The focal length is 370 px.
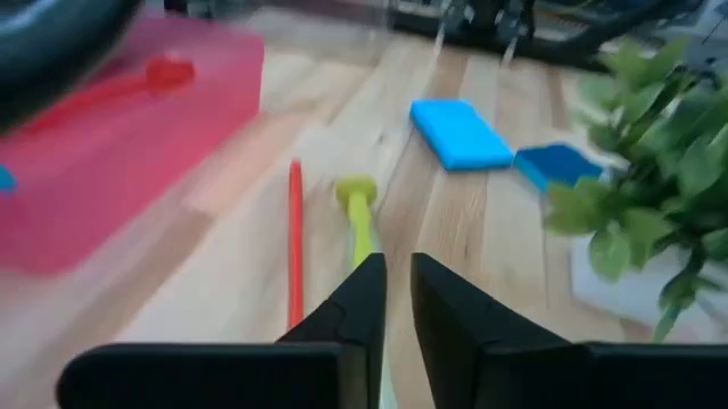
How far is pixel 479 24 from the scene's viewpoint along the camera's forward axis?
55.3 centimetres

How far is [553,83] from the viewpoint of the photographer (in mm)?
495

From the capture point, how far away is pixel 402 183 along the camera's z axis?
30.1cm

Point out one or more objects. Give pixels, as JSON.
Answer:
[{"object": "yellow handle", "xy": [363, 222]}]

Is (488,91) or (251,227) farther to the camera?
(488,91)

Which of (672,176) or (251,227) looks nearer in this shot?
(672,176)

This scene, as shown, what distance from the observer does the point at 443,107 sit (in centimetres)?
37.3

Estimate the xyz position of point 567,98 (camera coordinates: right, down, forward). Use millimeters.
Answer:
(253, -139, 461)

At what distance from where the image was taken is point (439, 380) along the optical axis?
0.260 feet

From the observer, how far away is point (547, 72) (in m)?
0.522

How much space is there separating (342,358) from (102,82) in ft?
1.433

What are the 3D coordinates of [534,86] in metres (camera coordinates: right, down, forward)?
(0.219, -0.159, 0.479)

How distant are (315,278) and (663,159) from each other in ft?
0.598

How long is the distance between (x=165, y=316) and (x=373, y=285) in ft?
0.531

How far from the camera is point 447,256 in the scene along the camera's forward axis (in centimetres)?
24.8

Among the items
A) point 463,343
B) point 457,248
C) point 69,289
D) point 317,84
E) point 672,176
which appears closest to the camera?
point 463,343

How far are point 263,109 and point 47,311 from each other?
24.0 centimetres

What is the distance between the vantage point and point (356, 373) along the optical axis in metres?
0.045
